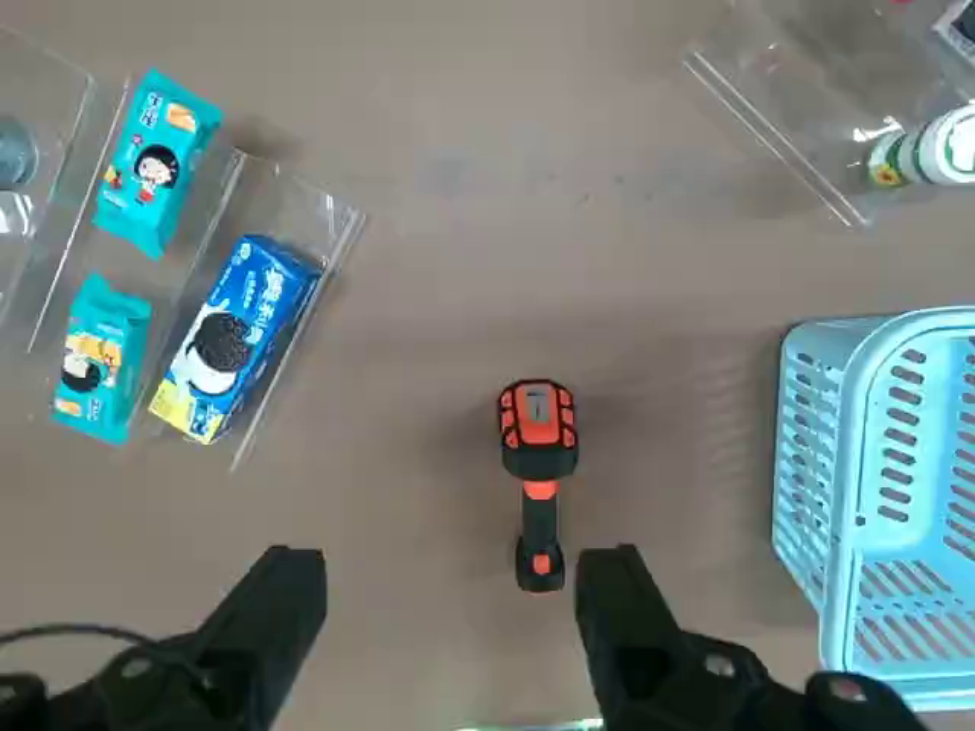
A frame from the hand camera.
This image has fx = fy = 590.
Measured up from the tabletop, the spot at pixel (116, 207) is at 5.0 in.
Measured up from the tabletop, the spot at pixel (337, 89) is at 0.0 in.
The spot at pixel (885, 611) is 3.4 in above the tabletop.
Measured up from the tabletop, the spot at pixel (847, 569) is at 7.0 in.
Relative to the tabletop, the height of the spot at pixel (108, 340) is 5.1 in.
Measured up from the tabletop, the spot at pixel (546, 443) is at 3.3 in.
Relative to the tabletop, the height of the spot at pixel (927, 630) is 4.4 in.
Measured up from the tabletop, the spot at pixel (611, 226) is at 0.0 in.
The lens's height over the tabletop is 22.3 in.
